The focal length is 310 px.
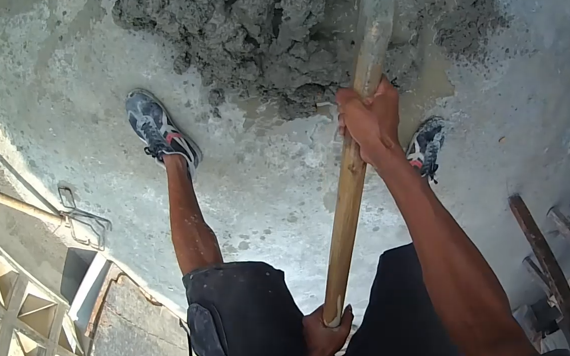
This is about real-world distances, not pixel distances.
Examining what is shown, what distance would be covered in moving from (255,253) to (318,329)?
67.9 centimetres

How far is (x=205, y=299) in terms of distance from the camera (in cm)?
51.4

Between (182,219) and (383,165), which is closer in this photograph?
(383,165)

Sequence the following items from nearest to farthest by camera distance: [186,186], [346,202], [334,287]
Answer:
[346,202] → [334,287] → [186,186]

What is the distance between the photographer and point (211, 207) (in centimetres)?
96.9

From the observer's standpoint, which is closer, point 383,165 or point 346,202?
point 383,165

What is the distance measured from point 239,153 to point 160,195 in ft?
1.015

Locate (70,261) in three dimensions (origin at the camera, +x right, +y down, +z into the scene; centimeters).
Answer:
(-92.1, 34.7, 105.1)

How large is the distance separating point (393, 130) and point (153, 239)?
0.982 m

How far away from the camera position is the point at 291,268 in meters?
1.259

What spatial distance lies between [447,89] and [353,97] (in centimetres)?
55.7

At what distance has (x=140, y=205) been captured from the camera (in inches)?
36.99

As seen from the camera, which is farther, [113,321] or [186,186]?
[113,321]

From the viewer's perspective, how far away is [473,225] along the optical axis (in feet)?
4.047

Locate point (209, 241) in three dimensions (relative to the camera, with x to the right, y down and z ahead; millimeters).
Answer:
(-161, 133, 632)

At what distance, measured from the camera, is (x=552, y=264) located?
0.817 metres

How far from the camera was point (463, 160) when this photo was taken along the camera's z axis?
3.114 ft

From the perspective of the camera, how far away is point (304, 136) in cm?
83.6

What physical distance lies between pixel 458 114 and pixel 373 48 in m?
0.635

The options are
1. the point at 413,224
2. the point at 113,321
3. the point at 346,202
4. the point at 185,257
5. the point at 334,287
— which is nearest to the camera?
the point at 413,224

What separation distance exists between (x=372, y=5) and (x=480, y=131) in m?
0.778

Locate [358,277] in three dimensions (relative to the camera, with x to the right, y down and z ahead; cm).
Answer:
(33.6, 46.0, 134.6)

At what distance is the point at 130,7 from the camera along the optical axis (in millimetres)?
488
